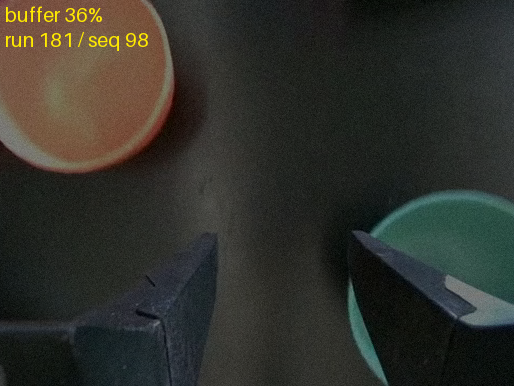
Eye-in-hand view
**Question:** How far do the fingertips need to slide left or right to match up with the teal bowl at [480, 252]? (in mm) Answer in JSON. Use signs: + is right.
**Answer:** {"right_mm": 170}

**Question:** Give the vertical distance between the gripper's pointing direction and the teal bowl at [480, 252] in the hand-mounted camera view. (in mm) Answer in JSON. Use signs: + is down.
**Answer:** {"down_mm": 90}

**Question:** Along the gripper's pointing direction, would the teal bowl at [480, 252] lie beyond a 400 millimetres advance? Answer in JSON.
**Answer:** {"estimate": false}

